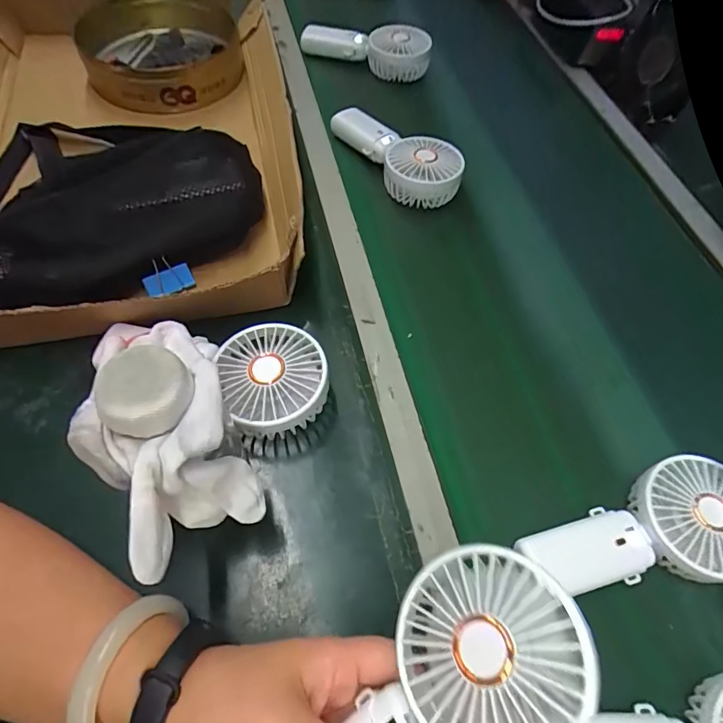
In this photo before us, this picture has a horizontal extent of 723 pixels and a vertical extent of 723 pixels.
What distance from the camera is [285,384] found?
1.124 ft

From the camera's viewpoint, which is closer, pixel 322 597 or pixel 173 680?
pixel 173 680

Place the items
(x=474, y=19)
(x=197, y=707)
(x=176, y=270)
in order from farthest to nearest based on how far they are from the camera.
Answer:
(x=474, y=19)
(x=176, y=270)
(x=197, y=707)

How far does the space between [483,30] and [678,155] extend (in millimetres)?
407

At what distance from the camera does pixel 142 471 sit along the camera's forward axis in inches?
8.22

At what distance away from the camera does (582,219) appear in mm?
544

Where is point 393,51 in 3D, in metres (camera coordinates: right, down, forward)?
(0.043, -0.420, 0.623)

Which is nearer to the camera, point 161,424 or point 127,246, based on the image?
point 161,424

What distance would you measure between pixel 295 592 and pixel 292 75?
0.81 m

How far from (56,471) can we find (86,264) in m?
0.17

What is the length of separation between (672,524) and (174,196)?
1.572 ft

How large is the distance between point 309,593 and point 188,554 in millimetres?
131

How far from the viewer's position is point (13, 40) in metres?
0.52

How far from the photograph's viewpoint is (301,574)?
1.037 feet

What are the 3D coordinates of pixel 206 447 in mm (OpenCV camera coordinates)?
(-76, 42, 225)

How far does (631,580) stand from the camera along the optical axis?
0.33 metres

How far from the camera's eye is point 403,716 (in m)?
0.22

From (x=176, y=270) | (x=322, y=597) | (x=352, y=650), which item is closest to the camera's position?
(x=352, y=650)

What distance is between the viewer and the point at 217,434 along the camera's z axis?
0.23m

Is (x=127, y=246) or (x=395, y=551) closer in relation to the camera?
(x=395, y=551)

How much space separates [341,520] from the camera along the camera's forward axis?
0.34 meters

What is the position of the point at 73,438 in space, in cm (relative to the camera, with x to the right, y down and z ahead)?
(-13.9, 3.8, 22.2)

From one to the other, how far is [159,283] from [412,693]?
0.37 metres
